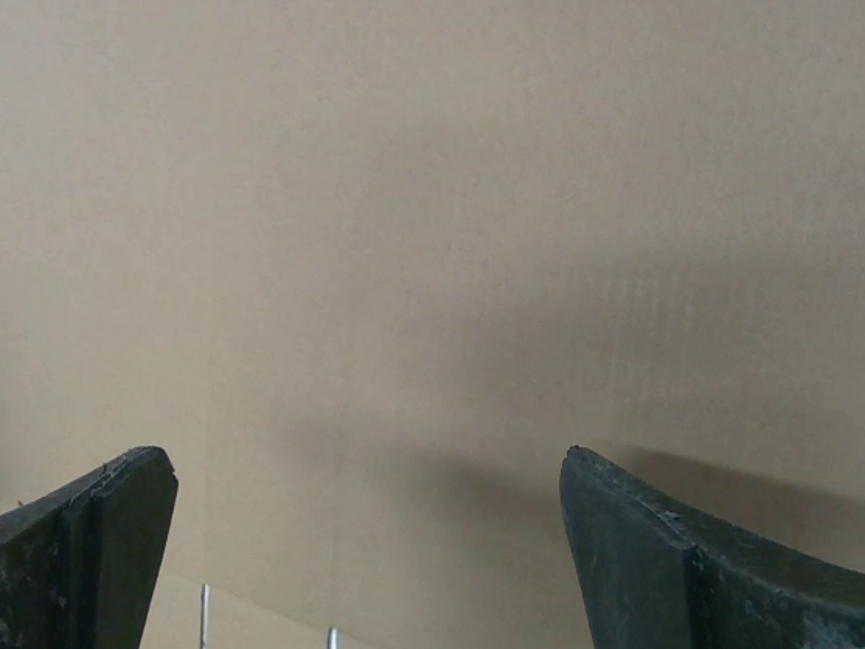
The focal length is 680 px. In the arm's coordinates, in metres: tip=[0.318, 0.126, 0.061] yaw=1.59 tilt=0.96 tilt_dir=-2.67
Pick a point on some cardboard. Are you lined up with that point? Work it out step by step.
Cardboard: pixel (362, 247)
Spot straight below the gripper: (457, 438)
Offset right in the image ≈ -0.030 m
Offset up in the image ≈ 0.056 m
Image right, in the arm's axes = (cos(yaw), sin(yaw)) = (cos(1.59), sin(1.59)) = (-0.019, 1.000)
Image up, in the arm's axes = (-sin(yaw), cos(yaw)) = (-1.000, -0.019)
Move = offset right · image right + offset up · image up = -0.030 · (-0.019, 1.000) + 0.056 · (-1.000, -0.019) = (-0.055, -0.031) m
New position = tip + move = (0.318, 0.126) + (-0.055, -0.031) = (0.263, 0.095) m
Distance to move = √((-0.055)² + (-0.031)²) = 0.063 m
Lined up (within 0.02 m)? 0.063 ≥ 0.02, so no
